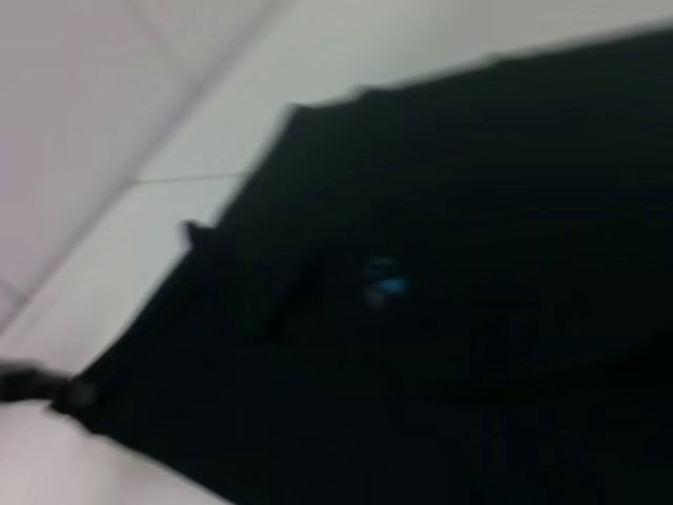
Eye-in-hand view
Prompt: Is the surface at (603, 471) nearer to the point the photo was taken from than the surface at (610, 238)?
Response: Yes.

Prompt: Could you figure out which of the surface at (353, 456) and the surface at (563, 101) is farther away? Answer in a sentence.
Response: From the camera's viewpoint, the farther of the surface at (353, 456) and the surface at (563, 101) is the surface at (563, 101).

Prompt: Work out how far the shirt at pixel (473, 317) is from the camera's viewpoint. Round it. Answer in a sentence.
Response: From the lens, the shirt at pixel (473, 317) is about 39 cm away.

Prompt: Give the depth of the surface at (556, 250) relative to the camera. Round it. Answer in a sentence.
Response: Measured from the camera, the surface at (556, 250) is 39 cm away.

